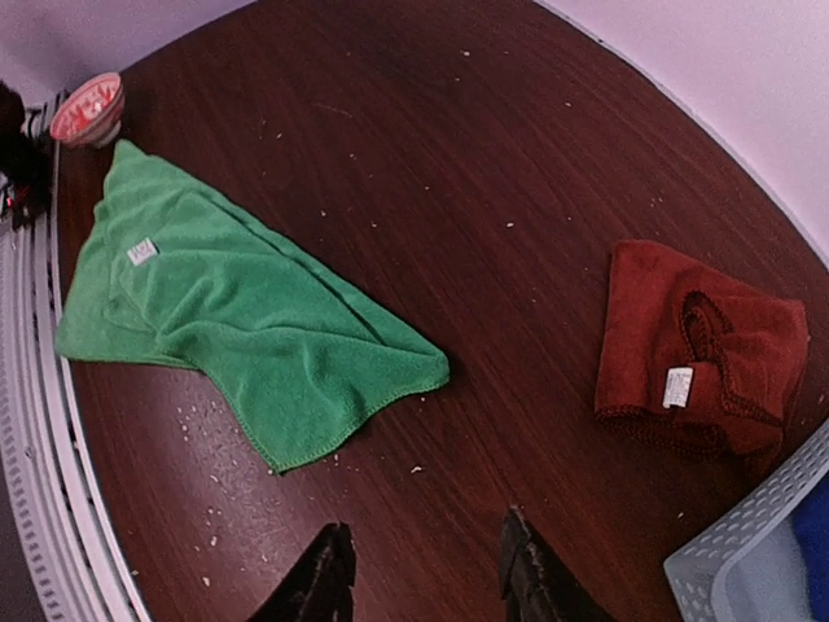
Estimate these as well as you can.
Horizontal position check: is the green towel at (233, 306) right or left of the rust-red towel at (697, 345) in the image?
left
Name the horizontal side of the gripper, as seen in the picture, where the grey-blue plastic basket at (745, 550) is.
right
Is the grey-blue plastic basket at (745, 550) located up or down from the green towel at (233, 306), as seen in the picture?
down
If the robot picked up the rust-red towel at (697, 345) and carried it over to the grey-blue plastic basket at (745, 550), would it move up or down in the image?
down
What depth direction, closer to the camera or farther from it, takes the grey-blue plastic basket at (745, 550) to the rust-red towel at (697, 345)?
farther
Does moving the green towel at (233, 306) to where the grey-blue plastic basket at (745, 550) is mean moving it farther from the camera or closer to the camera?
closer
